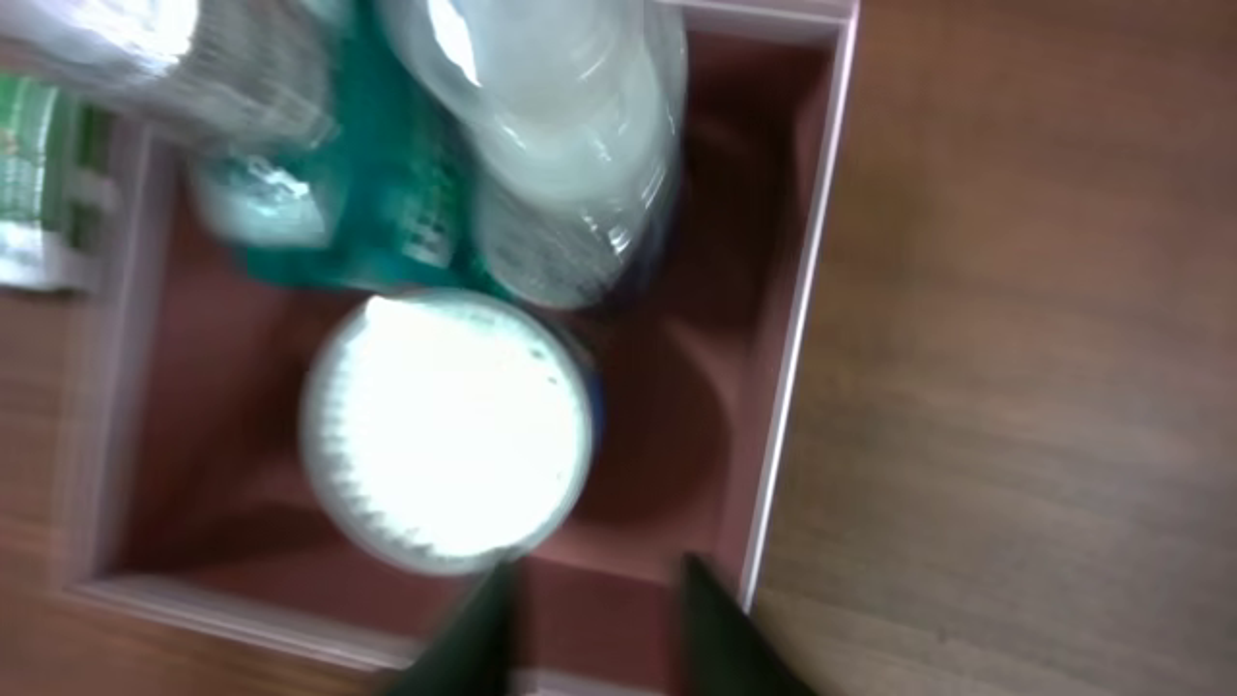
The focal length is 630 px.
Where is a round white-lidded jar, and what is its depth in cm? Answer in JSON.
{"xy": [449, 412], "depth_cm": 17.8}
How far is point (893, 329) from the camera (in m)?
0.244
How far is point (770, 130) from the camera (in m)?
0.244
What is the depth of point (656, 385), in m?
0.253
